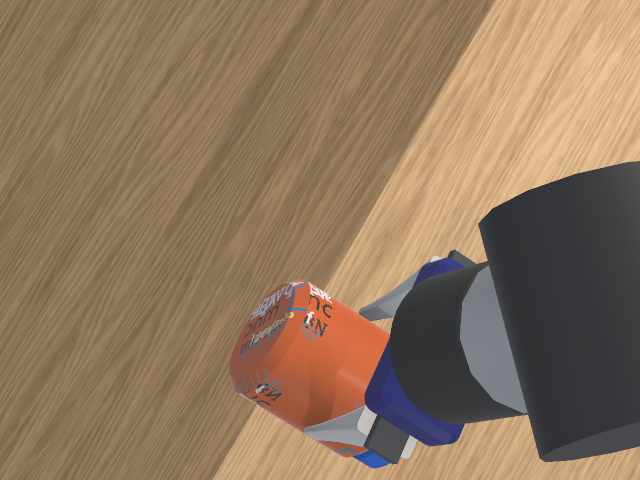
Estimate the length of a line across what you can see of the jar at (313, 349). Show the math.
Actual span ~ 7.0 cm
Opposite edges: (274, 415), (342, 304)
Span in the image = sqrt((342 - 274)**2 + (415 - 304)**2) = 130 px
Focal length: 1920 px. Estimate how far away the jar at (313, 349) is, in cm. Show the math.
Depth = focal length * actual span / span in the image = 1920 * 7.0 / 130 = 103.4 cm
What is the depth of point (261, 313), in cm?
106.0
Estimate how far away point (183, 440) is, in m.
2.27
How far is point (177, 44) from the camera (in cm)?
239.2
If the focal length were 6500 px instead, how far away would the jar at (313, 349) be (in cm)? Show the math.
Depth = focal length * actual span / span in the image = 6500 * 7.0 / 130 = 350.0 cm
